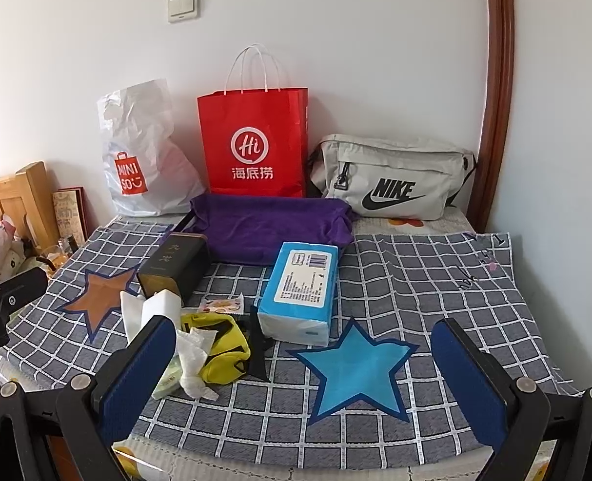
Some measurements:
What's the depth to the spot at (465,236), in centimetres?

Its depth is about 57.9 centimetres.

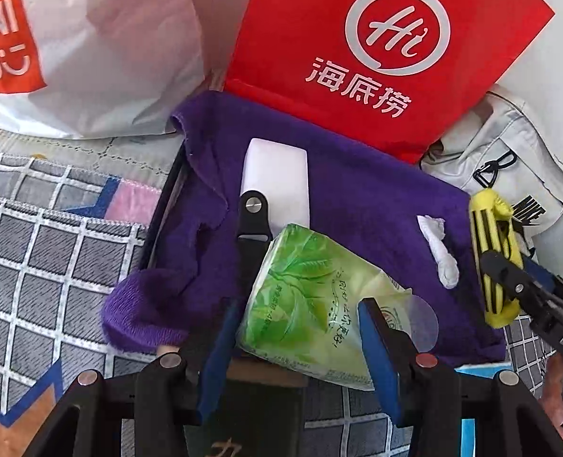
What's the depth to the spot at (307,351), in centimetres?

Its depth is about 10.5 centimetres.

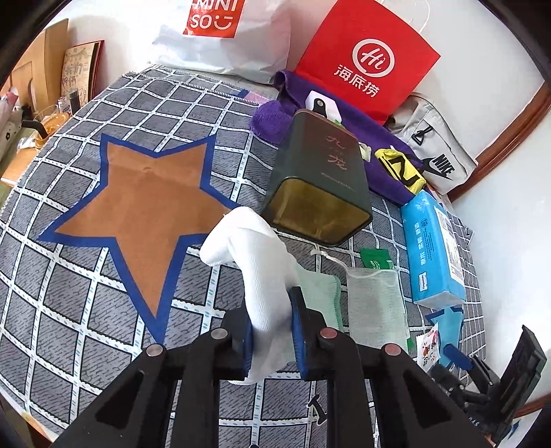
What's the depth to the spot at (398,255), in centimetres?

Its depth is about 24.2 centimetres.

